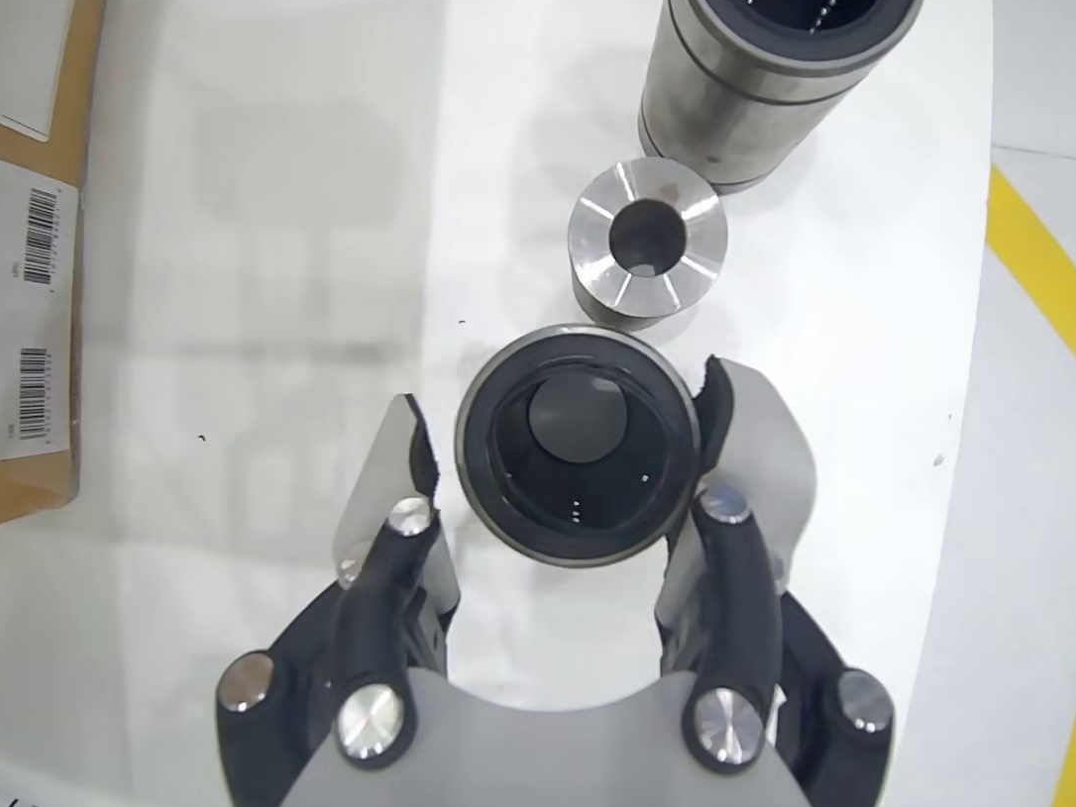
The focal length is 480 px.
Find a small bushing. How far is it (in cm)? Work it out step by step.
Pixel: (646, 242)
Endpoints: (636, 159), (659, 318)
Apparent size = sqrt((659 - 636)**2 + (318 - 159)**2) = 161 px
True size ~ 3.8 cm
Distance = focal length * true size / apparent size = 480 * 3.8 / 161 = 11.3 cm
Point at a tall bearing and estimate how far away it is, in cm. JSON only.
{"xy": [772, 50], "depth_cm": 8.6}
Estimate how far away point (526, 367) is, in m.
0.105
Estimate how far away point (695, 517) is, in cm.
8.5
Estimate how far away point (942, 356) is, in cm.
15.4
